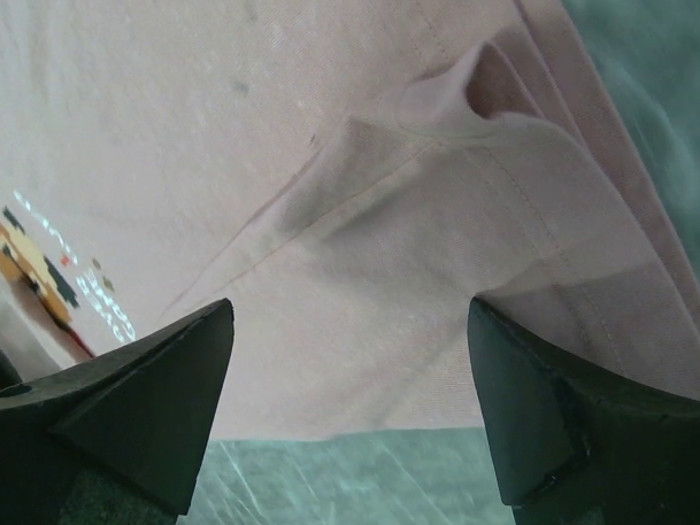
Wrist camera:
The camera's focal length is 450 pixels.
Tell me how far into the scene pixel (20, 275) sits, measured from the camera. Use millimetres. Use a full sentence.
The camera sees pixel (20, 275) at a depth of 365mm.
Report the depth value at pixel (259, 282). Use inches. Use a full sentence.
From the viewpoint of this photo, pixel (259, 282) is 8.0in away.
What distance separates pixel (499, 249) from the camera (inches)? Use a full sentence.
Seen from the camera, pixel (499, 249) lies at a depth of 5.2in.
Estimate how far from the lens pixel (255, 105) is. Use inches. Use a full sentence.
The camera sees pixel (255, 105) at a depth of 6.1in.
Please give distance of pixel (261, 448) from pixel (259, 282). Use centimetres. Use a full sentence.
distance from pixel (261, 448) to pixel (259, 282) is roughly 14.3cm
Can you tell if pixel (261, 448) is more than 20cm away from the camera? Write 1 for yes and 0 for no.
1
